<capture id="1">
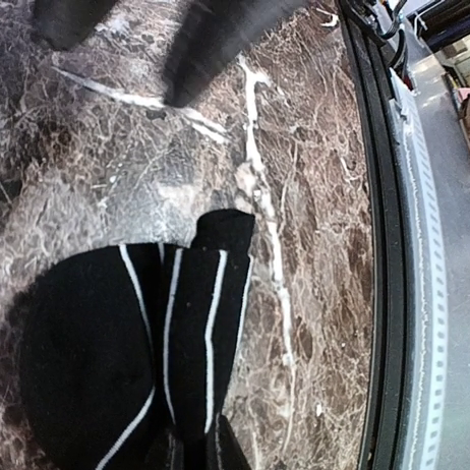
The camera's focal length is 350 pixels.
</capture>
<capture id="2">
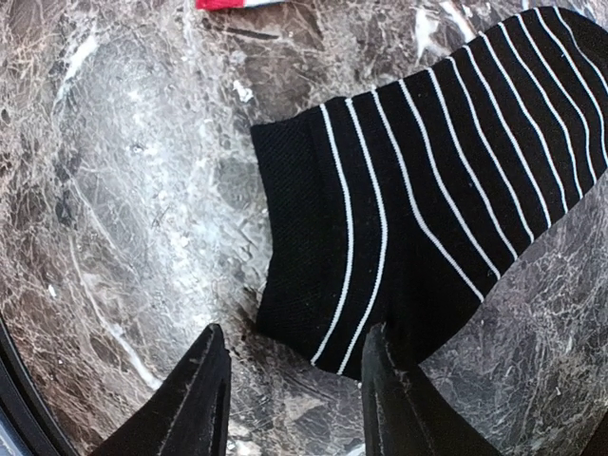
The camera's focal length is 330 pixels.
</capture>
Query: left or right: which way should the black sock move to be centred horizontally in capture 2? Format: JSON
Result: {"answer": "left"}
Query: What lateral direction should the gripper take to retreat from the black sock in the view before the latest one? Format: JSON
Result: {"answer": "right"}
